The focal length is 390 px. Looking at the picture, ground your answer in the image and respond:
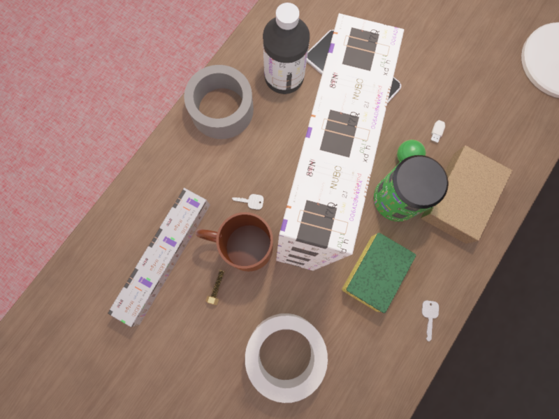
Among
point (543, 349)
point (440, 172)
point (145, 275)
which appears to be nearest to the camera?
point (440, 172)

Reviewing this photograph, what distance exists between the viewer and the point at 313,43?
67.6 cm

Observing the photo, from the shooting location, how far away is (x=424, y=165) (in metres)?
0.521

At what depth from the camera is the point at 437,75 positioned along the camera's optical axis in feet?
2.191

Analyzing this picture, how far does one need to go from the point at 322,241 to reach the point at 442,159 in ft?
1.382

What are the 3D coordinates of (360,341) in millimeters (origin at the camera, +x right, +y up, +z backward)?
(120, -196, -581)

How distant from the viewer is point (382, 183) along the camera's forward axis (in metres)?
0.576

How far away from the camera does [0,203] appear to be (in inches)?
53.76

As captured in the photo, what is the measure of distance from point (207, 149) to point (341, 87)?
34.9 centimetres

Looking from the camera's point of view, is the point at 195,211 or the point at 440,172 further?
the point at 195,211

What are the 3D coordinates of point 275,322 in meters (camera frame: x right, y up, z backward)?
(-0.005, -0.156, -0.538)

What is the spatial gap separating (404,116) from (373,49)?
34.1 cm

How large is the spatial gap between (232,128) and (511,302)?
32.89 inches

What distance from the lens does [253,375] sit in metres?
0.525

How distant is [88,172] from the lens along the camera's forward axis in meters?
1.392

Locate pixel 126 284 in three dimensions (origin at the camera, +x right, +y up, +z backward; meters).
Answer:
(-0.217, -0.106, -0.555)

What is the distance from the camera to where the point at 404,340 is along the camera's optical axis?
58.3 centimetres

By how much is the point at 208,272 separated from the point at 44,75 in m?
1.299

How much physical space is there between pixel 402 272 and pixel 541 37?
1.578 feet

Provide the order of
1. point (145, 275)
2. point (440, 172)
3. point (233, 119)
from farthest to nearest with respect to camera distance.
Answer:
point (233, 119) > point (145, 275) > point (440, 172)

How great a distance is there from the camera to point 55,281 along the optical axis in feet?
1.940

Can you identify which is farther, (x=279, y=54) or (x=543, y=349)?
(x=543, y=349)
